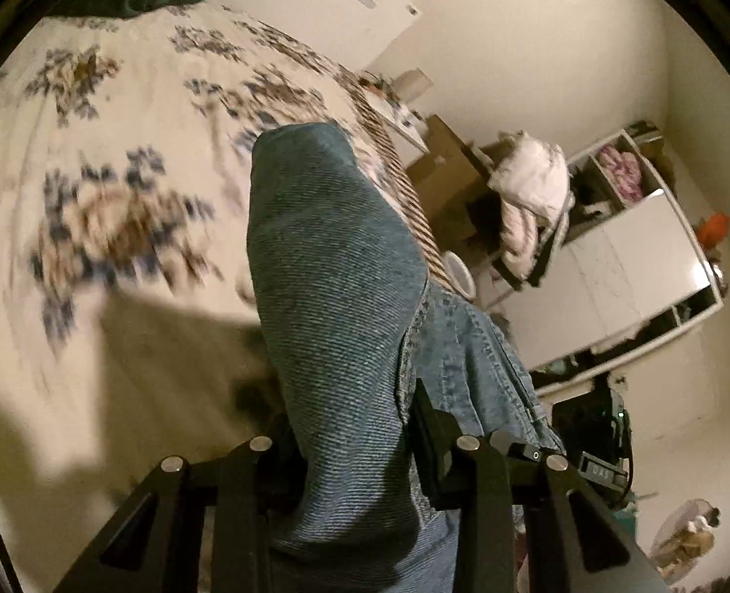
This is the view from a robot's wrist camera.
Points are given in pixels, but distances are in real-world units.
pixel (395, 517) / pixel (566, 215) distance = 193.1 centimetres.
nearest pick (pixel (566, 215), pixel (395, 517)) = Pixel (395, 517).
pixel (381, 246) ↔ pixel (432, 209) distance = 184.6 centimetres.
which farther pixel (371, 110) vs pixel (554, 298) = Pixel (554, 298).
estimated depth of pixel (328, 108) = 66.7 centimetres.
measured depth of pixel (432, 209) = 182.1 centimetres.
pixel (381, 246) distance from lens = 10.5 centimetres.
